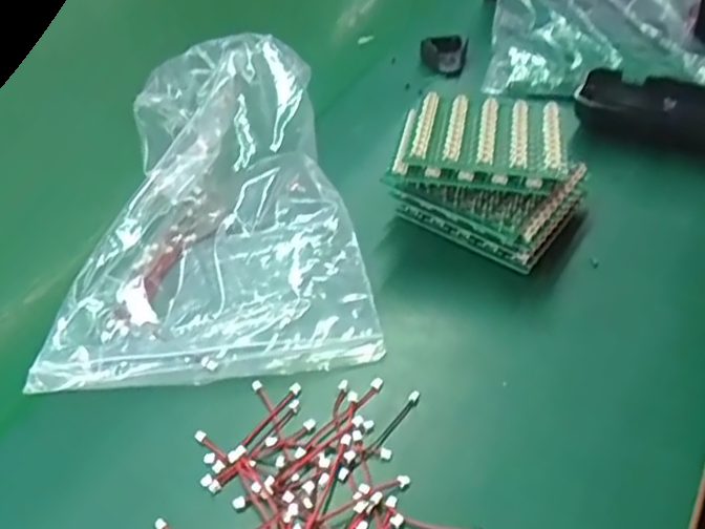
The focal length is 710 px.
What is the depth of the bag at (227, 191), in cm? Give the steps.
Edges: (40, 349), (386, 349)
Physical size: about 20.0 cm
Apparent size = 386 - 40 = 346 px
Depth = focal length * physical size / apparent size = 710 * 20.0 / 346 = 41.0 cm
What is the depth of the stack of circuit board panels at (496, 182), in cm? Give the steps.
Edges: (405, 119), (580, 202)
Physical size: about 11.5 cm
Apparent size = sqrt((580 - 405)^2 + (202 - 119)^2) = 194 px
Depth = focal length * physical size / apparent size = 710 * 11.5 / 194 = 42.1 cm
